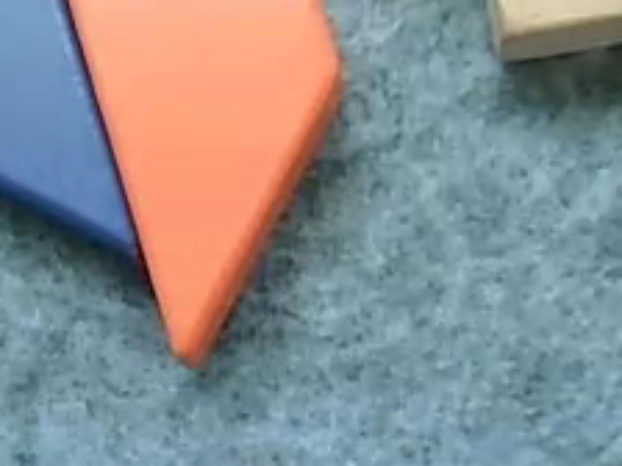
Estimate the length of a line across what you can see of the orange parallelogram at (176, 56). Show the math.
Physical span: about 2.5 cm
Opposite edges: (92, 81), (324, 13)
Span in pixels = sqrt((324 - 92)^2 + (81 - 13)^2) = 242 px
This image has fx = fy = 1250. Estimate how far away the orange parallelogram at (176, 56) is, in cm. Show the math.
Depth = focal length * physical span / span in pixels = 1250 * 2.5 / 242 = 12.9 cm
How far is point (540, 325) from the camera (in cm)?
13.4
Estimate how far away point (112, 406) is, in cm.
14.1
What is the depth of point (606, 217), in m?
0.134
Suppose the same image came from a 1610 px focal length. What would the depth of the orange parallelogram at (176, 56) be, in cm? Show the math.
Depth = focal length * physical span / span in pixels = 1610 * 2.5 / 242 = 16.6 cm
